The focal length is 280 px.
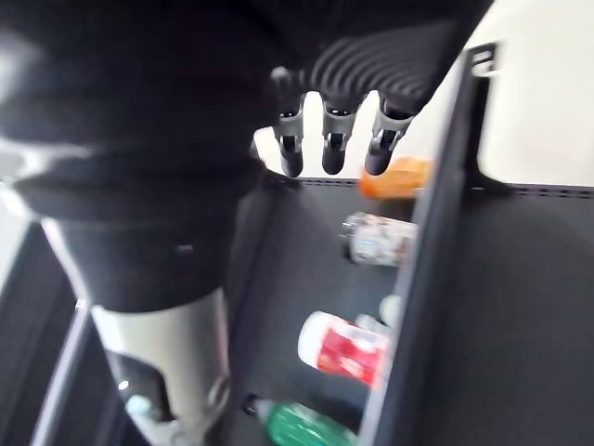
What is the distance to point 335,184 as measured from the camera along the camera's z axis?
655 mm

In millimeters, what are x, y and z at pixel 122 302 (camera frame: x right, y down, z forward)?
(-42, 17, 71)

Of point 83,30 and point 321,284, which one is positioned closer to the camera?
point 83,30

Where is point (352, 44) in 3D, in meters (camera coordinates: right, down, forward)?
(0.014, -0.044, 0.065)

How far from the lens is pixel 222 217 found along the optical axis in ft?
0.23

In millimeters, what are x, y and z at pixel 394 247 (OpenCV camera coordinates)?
(162, 22, 432)

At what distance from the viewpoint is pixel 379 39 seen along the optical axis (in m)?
0.06

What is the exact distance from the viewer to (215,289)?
0.265 feet

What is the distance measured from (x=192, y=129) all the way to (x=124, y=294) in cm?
4.4

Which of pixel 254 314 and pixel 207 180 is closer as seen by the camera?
pixel 207 180

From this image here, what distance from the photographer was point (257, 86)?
0.06 m

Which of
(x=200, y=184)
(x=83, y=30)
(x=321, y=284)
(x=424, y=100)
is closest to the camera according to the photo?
(x=83, y=30)

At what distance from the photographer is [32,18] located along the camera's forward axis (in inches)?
1.39

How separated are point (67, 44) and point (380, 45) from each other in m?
0.06

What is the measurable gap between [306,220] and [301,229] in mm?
24

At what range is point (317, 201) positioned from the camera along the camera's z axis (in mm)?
660

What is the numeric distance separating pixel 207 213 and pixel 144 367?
48mm

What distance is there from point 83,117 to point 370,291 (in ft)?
1.68

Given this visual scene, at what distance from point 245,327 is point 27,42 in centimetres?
61.1

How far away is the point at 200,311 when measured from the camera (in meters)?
0.08

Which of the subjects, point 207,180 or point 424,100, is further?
point 424,100

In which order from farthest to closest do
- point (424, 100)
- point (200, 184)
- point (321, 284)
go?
point (321, 284)
point (424, 100)
point (200, 184)

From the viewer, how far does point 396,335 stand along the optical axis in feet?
0.76
